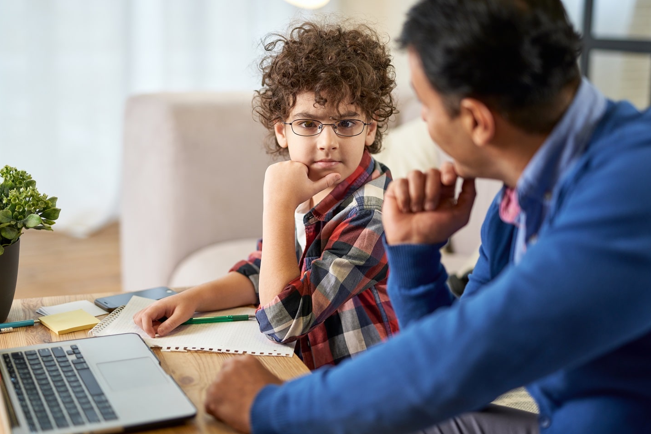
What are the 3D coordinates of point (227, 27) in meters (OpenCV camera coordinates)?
(-0.59, -1.14, 4.09)

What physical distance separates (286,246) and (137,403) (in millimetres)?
410

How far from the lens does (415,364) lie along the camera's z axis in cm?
65

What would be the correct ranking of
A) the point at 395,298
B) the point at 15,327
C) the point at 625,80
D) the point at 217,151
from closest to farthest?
the point at 395,298, the point at 15,327, the point at 217,151, the point at 625,80

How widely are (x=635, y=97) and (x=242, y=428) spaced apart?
3.35 meters

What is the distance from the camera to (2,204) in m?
1.07

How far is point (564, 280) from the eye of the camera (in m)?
0.61

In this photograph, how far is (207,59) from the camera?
4.09 metres

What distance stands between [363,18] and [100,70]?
158cm

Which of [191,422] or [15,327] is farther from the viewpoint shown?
[15,327]

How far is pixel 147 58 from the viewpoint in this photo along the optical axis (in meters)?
3.94

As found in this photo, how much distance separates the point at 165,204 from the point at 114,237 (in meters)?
1.63

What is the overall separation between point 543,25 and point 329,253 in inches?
22.5

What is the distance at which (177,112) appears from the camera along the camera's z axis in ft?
7.52

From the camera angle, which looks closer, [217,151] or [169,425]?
[169,425]

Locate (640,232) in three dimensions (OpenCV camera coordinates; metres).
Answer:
(0.29, 0.01, 0.62)

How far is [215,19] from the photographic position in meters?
4.05

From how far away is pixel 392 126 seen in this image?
270cm

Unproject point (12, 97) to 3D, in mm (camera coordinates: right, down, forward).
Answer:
(-1667, -637, 3601)

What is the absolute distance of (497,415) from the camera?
37.9 inches

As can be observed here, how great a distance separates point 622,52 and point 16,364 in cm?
333

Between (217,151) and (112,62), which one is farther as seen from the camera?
(112,62)

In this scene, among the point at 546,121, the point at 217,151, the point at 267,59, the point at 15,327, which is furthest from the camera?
the point at 217,151
